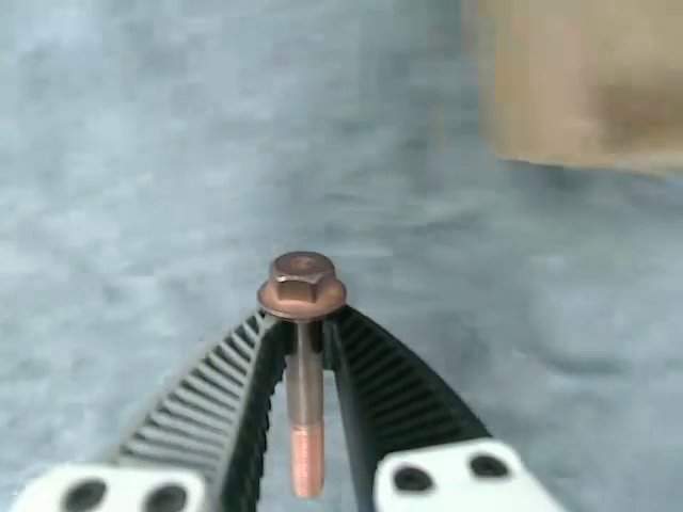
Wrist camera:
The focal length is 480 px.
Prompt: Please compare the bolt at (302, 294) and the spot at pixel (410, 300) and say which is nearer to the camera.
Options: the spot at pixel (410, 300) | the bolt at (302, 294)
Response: the bolt at (302, 294)

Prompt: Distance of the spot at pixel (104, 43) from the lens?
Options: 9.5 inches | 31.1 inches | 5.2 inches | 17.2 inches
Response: 5.2 inches

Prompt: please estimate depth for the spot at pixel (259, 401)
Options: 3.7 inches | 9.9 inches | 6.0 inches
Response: 3.7 inches

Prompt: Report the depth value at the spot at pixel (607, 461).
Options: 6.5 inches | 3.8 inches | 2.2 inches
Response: 6.5 inches

